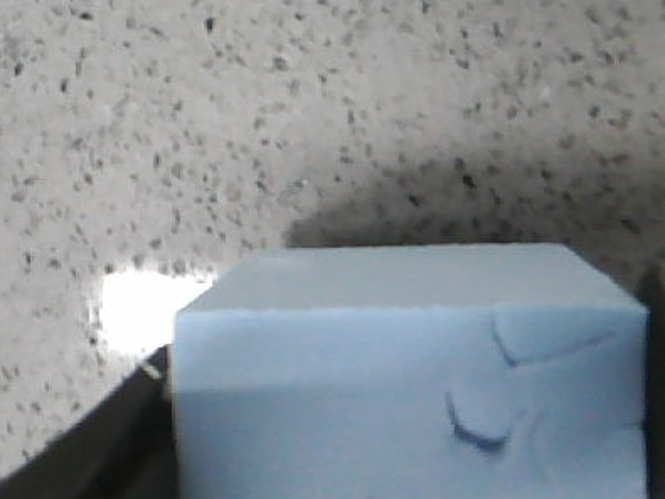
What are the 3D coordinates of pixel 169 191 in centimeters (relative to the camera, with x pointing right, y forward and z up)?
(-3.3, 17.3, 1.2)

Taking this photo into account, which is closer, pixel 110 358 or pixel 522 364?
pixel 522 364

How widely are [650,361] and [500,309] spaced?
0.063ft

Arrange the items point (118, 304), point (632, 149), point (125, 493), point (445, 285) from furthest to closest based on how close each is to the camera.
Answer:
point (118, 304) → point (632, 149) → point (445, 285) → point (125, 493)

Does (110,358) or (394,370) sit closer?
(394,370)

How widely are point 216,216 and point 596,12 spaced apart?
86mm

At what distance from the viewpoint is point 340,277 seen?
124mm

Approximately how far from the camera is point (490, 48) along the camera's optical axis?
15.8 centimetres

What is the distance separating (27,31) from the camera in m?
0.175

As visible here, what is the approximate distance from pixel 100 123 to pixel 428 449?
4.15 inches

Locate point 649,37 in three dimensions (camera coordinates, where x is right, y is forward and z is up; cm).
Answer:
(6.1, 15.3, 4.0)

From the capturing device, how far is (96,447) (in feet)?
0.294

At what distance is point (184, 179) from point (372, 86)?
4.3 centimetres

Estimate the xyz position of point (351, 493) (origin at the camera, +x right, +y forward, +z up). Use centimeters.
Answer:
(0.2, 10.5, -3.0)

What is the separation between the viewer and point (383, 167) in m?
0.164

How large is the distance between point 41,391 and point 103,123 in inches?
2.27

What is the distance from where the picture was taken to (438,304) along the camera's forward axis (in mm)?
103

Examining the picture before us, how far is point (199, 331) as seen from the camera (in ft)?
0.341

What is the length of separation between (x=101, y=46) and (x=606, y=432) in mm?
125

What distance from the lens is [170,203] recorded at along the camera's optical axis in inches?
6.83

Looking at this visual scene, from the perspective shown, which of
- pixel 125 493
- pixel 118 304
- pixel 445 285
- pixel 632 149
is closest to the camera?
pixel 125 493

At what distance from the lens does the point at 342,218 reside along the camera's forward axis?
6.55 inches

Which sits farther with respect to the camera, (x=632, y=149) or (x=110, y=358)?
(x=110, y=358)
